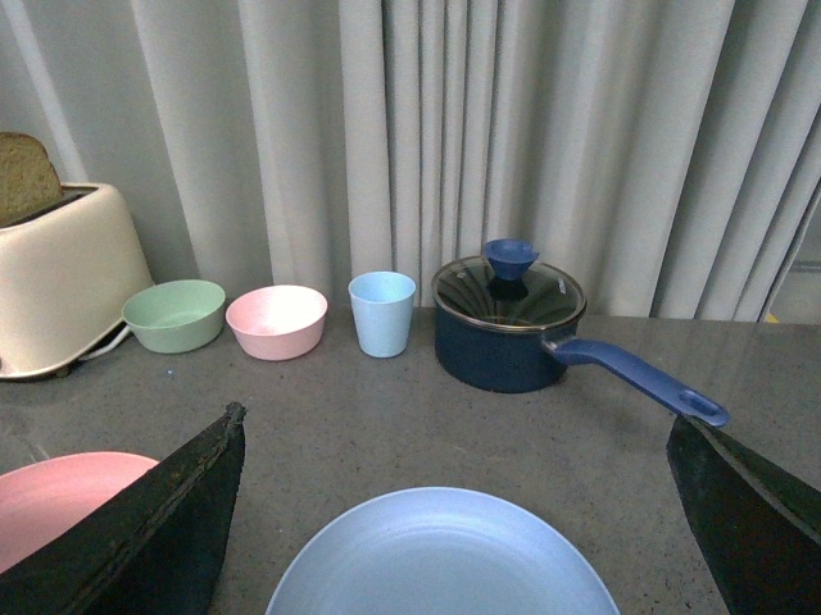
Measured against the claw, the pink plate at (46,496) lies left.
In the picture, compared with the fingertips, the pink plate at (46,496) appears lower.
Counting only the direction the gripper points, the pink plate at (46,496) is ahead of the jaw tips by 195mm.
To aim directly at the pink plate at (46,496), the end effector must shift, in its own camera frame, down.
